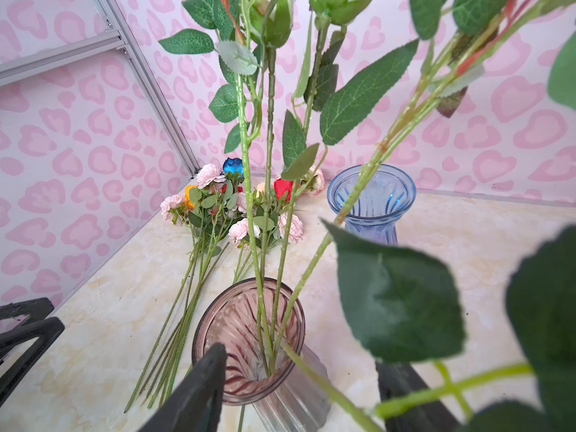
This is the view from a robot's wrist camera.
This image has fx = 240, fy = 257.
For this image, determine the depth of the point at (171, 212). Round it.
In camera coordinates, the point at (171, 212) has a depth of 0.66 meters.
Let me know the depth of the point at (189, 258). Round it.
As far as I can tell, the point at (189, 258) is 0.57 meters from the camera.
Out of the point at (115, 386) and the point at (510, 33), which is closer in?
Comparing the point at (115, 386) with the point at (510, 33), the nearer to the camera is the point at (510, 33).
nearer the camera? the point at (84, 222) or the point at (521, 221)
Depth-wise, of the point at (84, 222) and the point at (521, 221), the nearer is the point at (521, 221).
